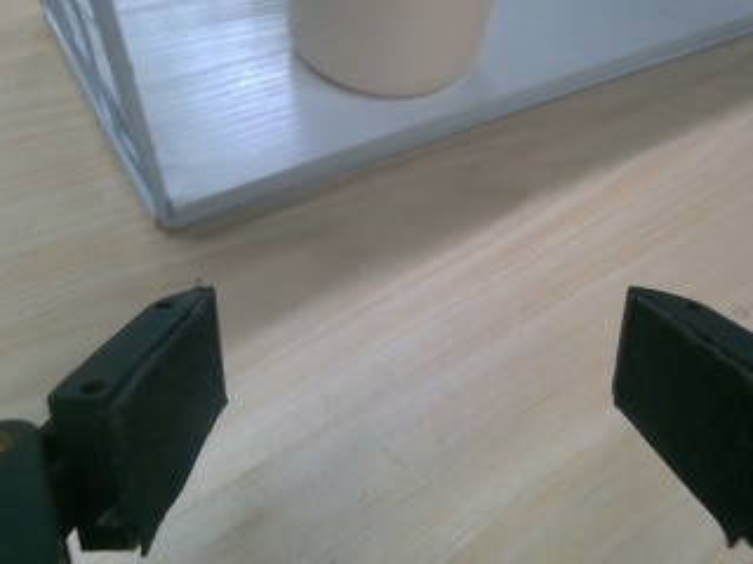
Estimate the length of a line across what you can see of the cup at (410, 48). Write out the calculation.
True span ≈ 7.7 cm
Endpoints: (295, 48), (478, 48)
Span in the image = 478 - 295 = 183 px
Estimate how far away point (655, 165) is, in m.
0.238
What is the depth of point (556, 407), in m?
0.161
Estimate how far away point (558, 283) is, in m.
0.190
